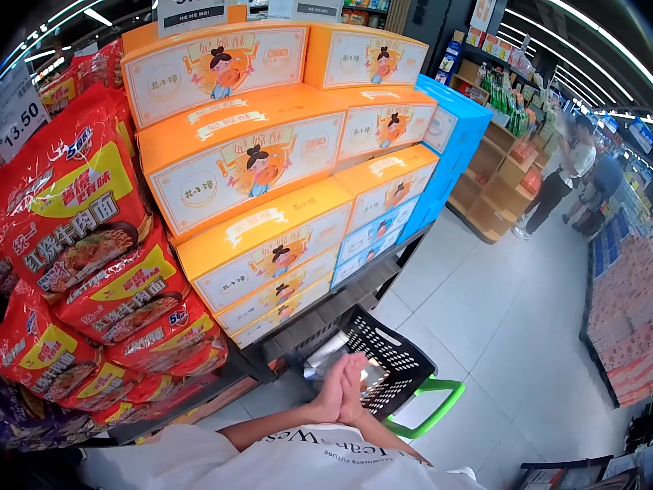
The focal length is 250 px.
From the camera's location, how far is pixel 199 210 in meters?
0.291

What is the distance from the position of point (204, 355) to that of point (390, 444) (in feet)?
1.335

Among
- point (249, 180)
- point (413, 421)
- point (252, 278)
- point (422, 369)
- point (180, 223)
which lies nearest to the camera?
point (180, 223)

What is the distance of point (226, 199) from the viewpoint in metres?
0.310

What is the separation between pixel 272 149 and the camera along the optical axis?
0.299 m

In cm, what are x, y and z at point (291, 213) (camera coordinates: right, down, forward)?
(-5.0, -4.6, 35.8)

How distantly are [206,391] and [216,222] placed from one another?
75.6cm

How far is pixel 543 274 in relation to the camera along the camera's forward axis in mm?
1953

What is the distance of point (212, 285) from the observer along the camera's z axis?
31.3 cm

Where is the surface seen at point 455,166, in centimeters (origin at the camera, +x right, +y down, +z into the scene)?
(36.4, -22.8, 62.2)

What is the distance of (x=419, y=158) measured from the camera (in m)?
0.494

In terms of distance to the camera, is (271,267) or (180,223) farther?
(271,267)

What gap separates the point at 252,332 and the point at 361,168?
0.410 meters

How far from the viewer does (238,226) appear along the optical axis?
33.2 centimetres

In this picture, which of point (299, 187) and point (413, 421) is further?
point (413, 421)

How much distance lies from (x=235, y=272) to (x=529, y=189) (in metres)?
2.252

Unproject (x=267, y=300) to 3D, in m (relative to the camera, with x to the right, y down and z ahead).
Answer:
(-0.109, 0.102, 0.449)

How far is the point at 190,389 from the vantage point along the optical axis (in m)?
0.656

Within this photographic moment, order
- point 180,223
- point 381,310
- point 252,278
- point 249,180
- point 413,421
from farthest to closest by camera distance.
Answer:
point 381,310 → point 413,421 → point 252,278 → point 249,180 → point 180,223

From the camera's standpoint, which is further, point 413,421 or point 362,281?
point 362,281

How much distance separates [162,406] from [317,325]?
2.277ft

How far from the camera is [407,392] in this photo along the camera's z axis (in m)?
0.788

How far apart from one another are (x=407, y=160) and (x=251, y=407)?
136.4 cm
